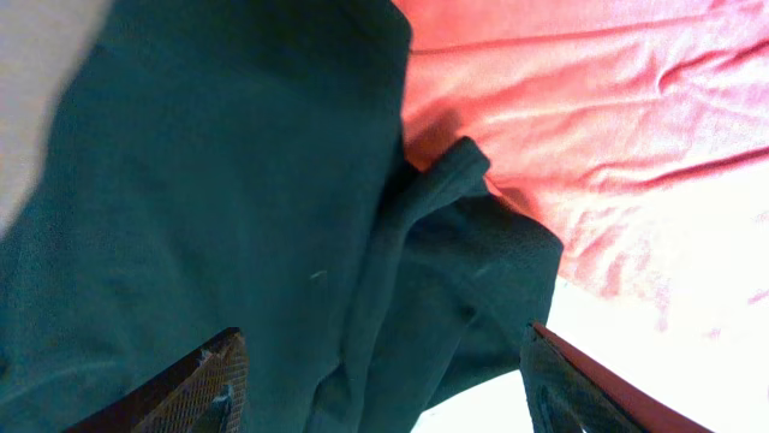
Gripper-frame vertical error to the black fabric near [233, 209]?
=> down 2.1 cm
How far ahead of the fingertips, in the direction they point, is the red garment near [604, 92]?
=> 12.7 cm
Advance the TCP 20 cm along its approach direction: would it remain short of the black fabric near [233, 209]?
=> nope
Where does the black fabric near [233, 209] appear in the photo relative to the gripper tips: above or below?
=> above
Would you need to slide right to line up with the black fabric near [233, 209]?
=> nope
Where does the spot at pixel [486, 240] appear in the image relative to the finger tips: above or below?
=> above
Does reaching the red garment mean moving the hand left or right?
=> right
